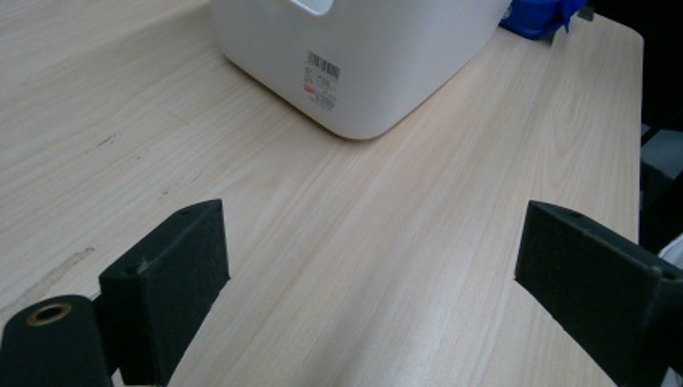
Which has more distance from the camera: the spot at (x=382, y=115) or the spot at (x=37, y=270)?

The farther one is the spot at (x=382, y=115).

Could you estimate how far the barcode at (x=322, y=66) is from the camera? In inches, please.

It's 8.7 inches away.

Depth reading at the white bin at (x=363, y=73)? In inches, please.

8.3 inches from the camera.

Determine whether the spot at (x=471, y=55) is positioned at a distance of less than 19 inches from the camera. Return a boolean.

True

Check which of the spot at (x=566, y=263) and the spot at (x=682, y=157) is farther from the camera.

The spot at (x=682, y=157) lies farther out.

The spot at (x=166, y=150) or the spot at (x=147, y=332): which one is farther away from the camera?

The spot at (x=166, y=150) is the farther one.

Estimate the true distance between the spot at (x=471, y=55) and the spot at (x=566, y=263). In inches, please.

Somewhere around 12.6 inches.

